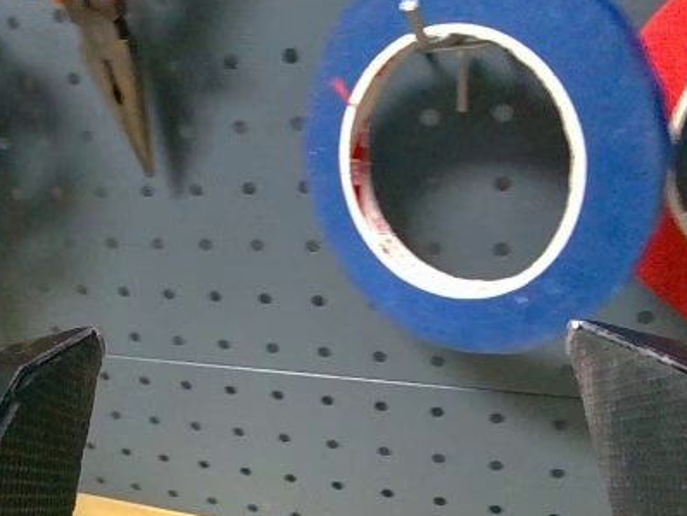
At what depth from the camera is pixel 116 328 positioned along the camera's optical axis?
0.32 m

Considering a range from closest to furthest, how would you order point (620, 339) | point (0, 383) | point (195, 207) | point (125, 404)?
point (0, 383)
point (620, 339)
point (195, 207)
point (125, 404)

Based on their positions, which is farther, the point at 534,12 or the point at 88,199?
the point at 88,199

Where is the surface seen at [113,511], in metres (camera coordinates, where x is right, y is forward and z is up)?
(-0.127, 0.356, -0.140)

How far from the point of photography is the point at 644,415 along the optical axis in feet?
0.28

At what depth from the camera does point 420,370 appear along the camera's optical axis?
0.28 metres

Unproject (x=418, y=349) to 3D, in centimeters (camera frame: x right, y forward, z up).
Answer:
(3.0, 28.0, -3.8)

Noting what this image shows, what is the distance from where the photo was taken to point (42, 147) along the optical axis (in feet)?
0.94

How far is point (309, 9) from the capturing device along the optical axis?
235 mm

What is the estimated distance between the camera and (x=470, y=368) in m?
0.28

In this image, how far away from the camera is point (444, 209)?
24.9 centimetres

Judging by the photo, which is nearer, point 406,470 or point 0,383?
point 0,383

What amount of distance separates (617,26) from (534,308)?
0.254 ft

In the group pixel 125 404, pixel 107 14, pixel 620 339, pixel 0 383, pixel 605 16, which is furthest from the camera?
pixel 125 404

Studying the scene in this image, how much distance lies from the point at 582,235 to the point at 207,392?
0.20 metres

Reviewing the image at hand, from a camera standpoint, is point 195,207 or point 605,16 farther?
point 195,207

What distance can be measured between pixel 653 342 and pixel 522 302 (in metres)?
0.12

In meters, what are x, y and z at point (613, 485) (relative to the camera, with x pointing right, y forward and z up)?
(0.037, 0.096, -0.031)

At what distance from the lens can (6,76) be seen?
279mm

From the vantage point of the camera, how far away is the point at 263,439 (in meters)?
0.32

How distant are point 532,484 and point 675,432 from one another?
225 millimetres

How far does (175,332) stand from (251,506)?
0.10m

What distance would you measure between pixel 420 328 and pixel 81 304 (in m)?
0.17
